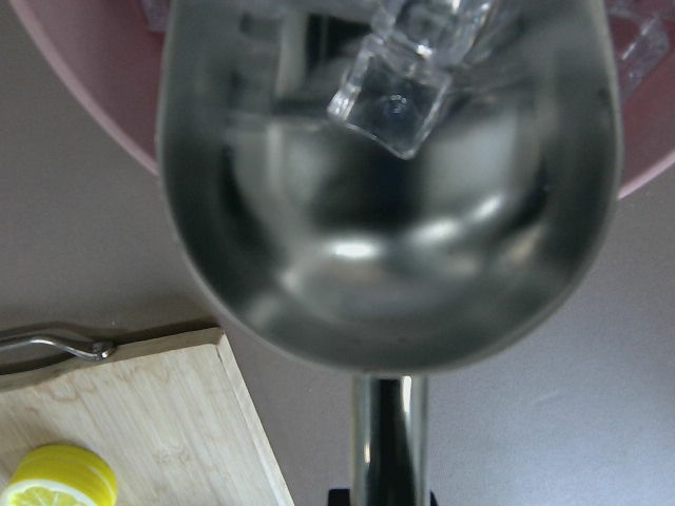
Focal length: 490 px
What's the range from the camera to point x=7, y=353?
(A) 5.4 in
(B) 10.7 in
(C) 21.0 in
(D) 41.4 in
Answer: B
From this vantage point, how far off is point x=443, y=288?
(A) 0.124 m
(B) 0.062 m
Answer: A
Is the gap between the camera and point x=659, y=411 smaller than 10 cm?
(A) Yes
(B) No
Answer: B
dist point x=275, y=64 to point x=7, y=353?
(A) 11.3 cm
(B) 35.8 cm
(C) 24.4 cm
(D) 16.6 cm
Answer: C
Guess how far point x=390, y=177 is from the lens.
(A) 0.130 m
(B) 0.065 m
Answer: A
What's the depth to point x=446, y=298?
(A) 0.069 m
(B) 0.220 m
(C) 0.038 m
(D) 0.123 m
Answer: D
